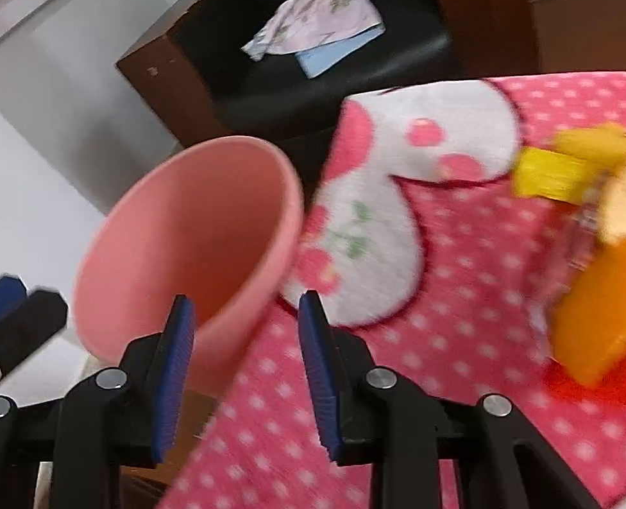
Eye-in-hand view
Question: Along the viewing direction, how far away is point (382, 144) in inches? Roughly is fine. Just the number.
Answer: 12

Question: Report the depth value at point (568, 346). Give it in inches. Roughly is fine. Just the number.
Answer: 5

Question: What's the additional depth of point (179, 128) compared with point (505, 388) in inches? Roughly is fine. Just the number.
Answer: 30

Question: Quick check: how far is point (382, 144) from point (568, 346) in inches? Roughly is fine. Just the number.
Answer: 8

